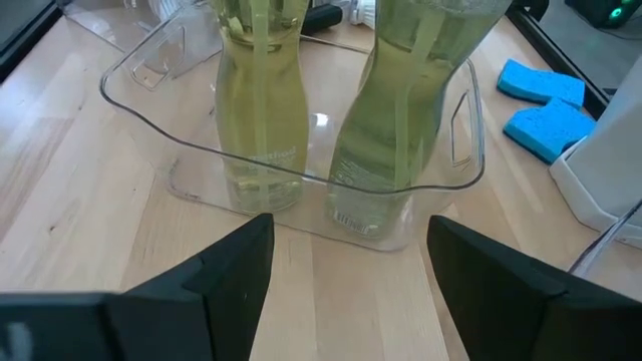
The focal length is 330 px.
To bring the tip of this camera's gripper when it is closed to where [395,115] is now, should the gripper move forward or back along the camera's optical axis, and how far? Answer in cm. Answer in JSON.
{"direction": "forward", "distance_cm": 8.9}

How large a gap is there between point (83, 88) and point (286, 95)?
28.4cm

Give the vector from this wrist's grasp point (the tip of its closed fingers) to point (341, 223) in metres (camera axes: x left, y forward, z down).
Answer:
(-0.007, 0.167, 0.017)

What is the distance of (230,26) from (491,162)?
302 mm

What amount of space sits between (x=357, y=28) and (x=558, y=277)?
19.69 inches

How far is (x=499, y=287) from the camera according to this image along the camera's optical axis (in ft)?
0.232

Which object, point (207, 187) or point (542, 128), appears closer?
point (207, 187)

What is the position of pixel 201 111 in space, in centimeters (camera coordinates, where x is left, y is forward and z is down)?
(12.7, 34.8, -7.3)

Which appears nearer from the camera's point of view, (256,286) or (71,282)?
(256,286)

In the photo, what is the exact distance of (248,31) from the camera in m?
0.166

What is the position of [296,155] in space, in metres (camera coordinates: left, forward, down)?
(0.017, 0.232, -0.018)

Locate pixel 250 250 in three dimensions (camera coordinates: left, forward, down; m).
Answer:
(0.017, 0.081, 0.017)

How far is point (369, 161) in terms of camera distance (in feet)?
0.728

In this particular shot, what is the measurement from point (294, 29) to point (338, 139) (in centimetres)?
8.4

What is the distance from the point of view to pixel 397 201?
21.4cm

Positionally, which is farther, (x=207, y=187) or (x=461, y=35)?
(x=207, y=187)

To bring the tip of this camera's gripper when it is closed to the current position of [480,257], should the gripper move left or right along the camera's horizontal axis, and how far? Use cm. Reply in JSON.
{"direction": "right", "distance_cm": 2.7}

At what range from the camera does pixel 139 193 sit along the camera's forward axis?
279 millimetres

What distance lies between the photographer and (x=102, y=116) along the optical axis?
32.9 centimetres

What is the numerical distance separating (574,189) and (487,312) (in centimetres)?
32.3

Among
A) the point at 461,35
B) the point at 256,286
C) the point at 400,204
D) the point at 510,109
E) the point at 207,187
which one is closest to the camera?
the point at 256,286

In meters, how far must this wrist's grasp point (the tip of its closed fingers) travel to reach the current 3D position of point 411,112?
0.113

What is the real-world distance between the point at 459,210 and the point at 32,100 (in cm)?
44.1

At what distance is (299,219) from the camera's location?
0.278 m

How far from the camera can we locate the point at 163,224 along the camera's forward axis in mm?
264

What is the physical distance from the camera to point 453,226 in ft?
0.314

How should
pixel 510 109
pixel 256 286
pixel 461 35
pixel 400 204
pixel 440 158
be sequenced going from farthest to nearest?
pixel 510 109
pixel 440 158
pixel 400 204
pixel 461 35
pixel 256 286
